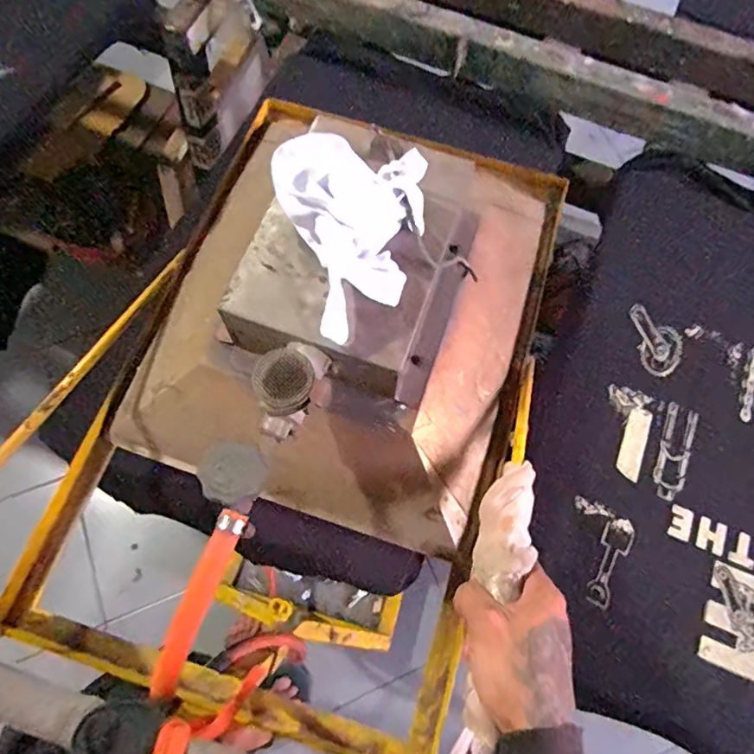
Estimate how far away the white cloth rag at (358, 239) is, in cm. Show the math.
Edge pixels: (339, 136), (341, 346)
True size ≈ 15.6 cm
Size in the image = sqrt((341 - 339)^2 + (346 - 136)^2) = 210 px
Focal length ≈ 520 px
Distance = focal length * true size / size in the image = 520 * 15.6 / 210 = 38.6 cm
